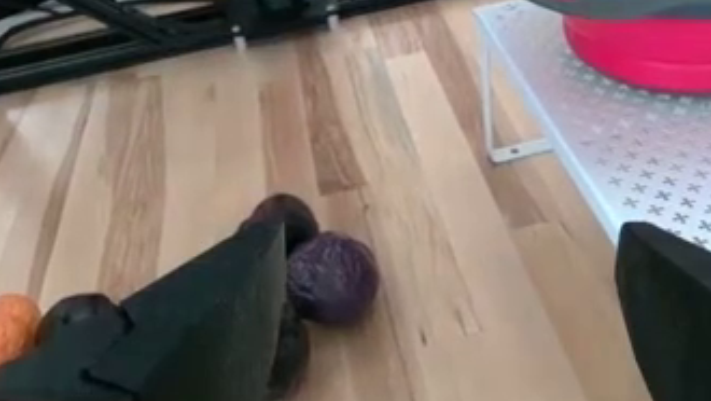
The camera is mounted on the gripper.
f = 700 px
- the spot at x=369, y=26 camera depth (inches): 30.5
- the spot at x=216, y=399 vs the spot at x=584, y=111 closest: spot at x=216, y=399
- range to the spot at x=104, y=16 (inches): 29.7
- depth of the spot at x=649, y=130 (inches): 14.4
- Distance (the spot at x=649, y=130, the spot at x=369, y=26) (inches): 18.2
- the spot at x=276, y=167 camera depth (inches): 24.4
